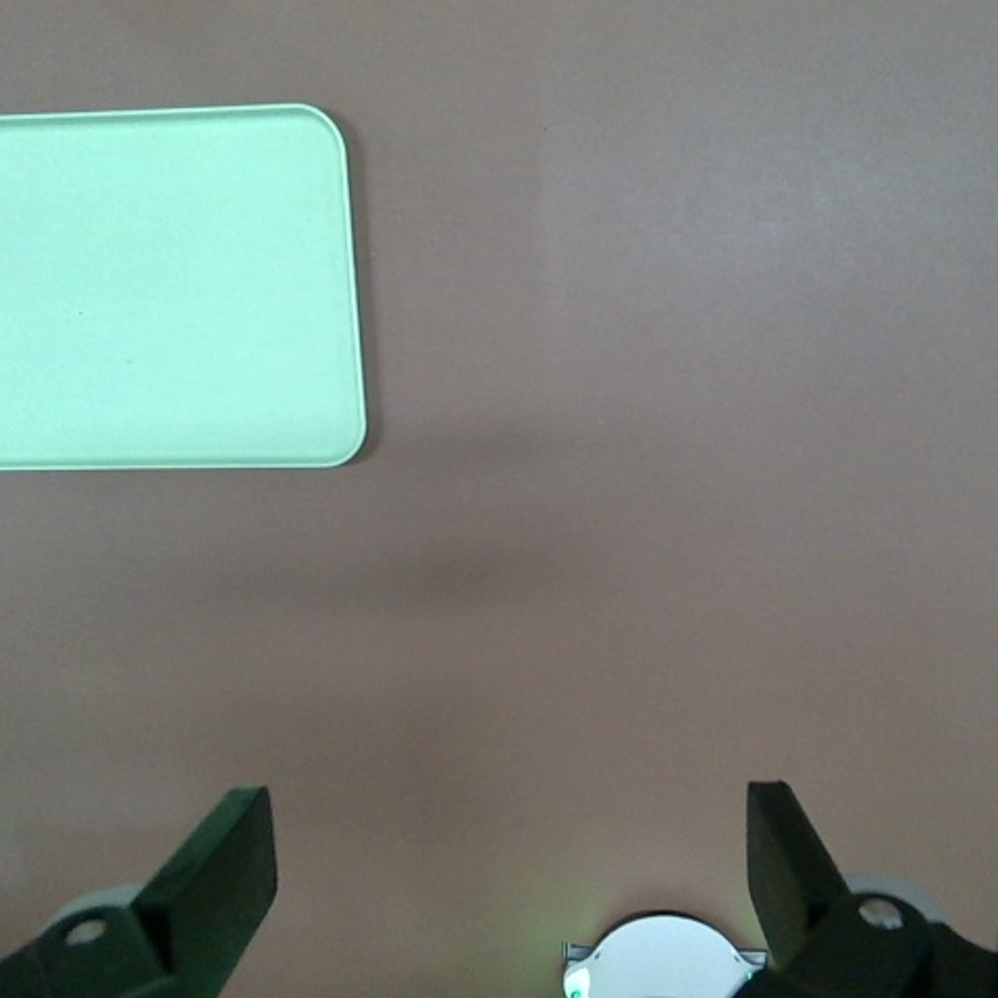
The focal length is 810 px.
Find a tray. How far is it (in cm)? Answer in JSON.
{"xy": [127, 281], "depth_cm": 61.4}
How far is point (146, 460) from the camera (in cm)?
65.0
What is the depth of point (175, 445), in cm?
64.5
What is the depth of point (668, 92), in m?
0.558
